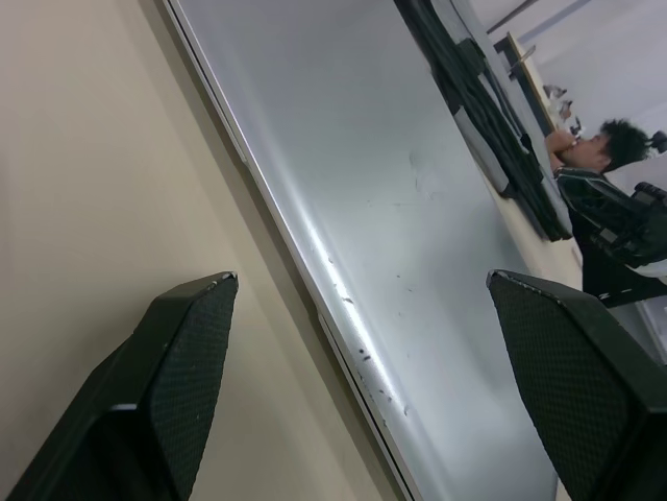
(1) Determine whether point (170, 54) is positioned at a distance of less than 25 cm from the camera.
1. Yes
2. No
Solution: 1.
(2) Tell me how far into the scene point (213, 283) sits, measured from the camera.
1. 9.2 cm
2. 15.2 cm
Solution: 1.
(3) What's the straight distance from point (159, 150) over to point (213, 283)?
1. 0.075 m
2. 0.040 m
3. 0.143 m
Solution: 2.
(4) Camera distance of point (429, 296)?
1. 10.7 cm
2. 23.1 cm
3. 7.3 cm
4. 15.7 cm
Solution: 4.
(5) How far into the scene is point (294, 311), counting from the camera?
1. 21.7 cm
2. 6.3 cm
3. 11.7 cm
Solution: 3.
